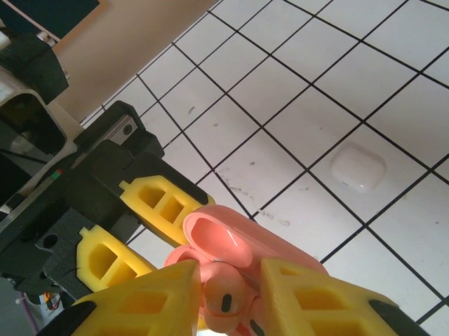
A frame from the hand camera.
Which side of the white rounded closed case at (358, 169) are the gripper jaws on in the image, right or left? left
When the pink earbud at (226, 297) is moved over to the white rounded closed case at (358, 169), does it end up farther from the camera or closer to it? farther
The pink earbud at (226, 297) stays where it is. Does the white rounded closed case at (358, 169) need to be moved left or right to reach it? left
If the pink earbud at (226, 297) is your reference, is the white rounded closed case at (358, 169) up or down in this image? up
